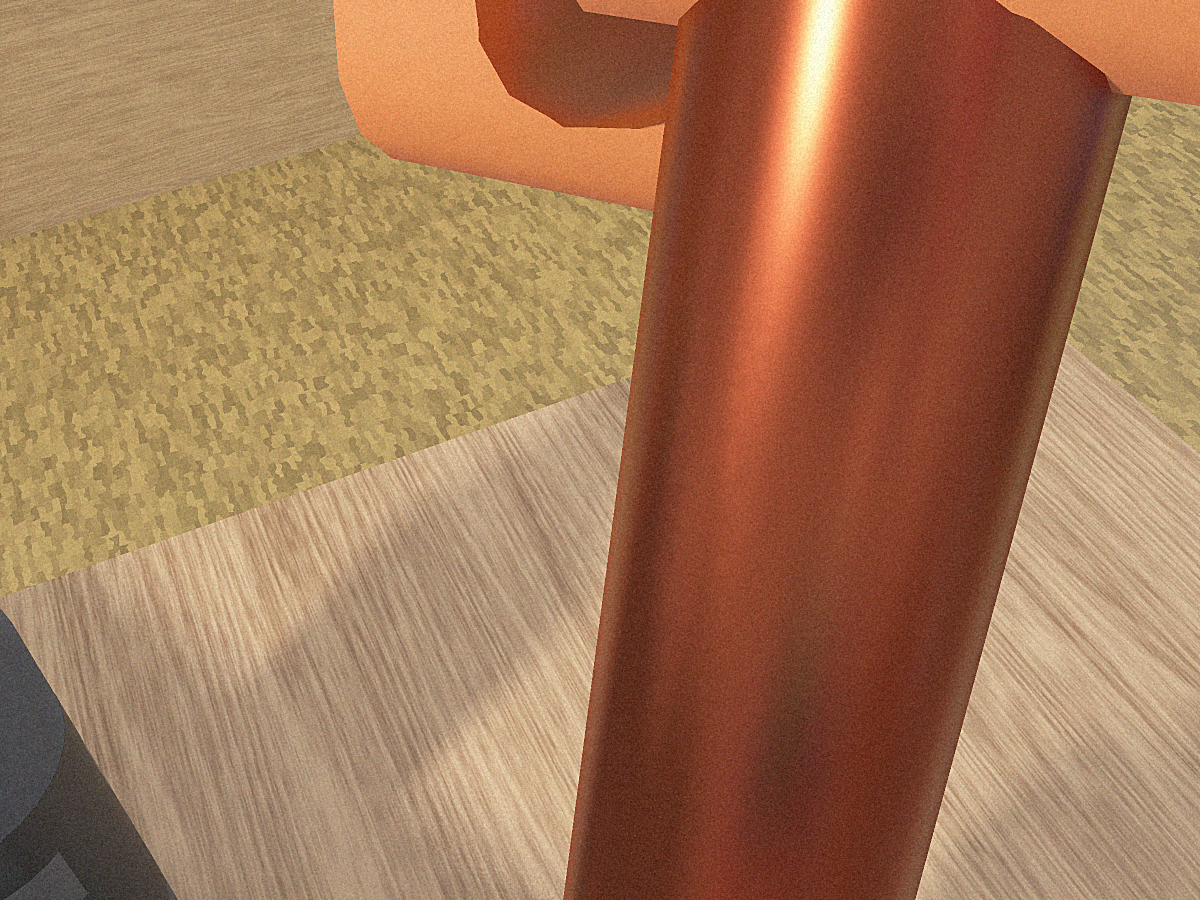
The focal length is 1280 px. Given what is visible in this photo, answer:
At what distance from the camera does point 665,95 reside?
0.262m

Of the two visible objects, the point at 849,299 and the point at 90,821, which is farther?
the point at 90,821

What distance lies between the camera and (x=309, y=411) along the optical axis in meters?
2.101

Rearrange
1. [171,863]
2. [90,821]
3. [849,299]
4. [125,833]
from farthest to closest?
[171,863] → [125,833] → [90,821] → [849,299]

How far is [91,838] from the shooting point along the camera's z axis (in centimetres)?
39.5

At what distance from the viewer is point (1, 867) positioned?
36.2cm

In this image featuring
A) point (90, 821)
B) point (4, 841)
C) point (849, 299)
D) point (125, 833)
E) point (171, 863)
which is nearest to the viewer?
point (849, 299)

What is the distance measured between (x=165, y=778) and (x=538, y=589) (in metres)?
0.182

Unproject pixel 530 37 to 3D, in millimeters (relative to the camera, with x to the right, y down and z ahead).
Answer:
(-15, -89, 276)

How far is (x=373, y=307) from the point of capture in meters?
2.289

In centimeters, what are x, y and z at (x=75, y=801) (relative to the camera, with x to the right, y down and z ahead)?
(-15.7, 10.5, 38.4)

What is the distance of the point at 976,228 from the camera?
164 mm

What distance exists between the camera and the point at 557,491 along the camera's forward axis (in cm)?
64.9

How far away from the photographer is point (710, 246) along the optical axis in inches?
7.00

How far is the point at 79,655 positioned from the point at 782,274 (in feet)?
1.668

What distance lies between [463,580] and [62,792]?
25.5 cm

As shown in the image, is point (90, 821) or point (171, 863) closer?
point (90, 821)

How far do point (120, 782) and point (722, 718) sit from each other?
0.420 metres

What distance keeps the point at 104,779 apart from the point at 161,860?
115 millimetres

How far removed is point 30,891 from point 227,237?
7.304 feet

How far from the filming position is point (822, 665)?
0.624ft

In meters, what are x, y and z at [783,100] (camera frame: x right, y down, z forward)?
(0.023, -0.045, 0.164)
